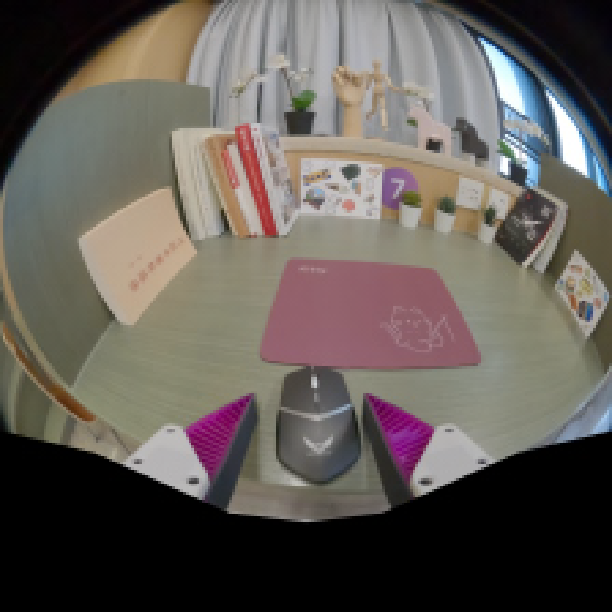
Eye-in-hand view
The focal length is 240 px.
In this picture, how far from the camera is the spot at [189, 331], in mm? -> around 275 mm
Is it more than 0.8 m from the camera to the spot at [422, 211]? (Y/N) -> N
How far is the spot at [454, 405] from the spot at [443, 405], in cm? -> around 1.3 cm
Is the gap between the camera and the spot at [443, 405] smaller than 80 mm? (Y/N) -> N
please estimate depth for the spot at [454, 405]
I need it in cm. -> around 19.0 cm
